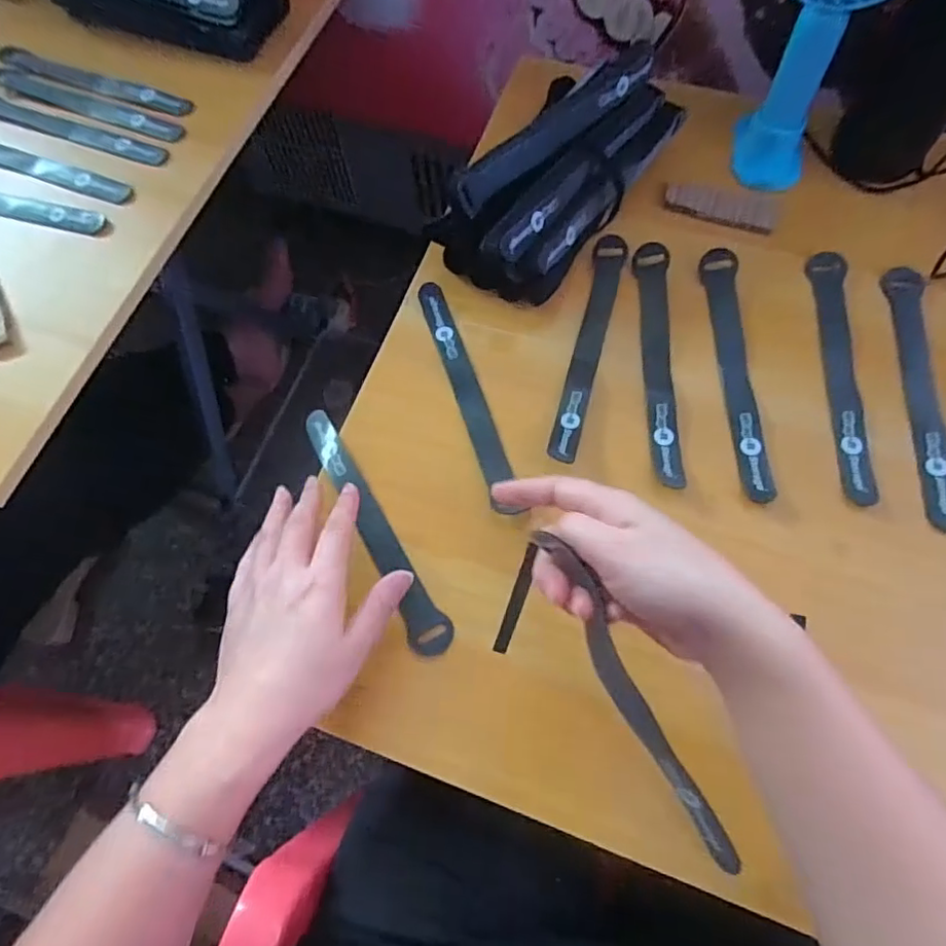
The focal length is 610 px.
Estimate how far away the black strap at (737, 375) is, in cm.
42.9
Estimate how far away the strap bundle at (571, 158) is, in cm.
46.9
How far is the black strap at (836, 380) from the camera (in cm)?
42.4
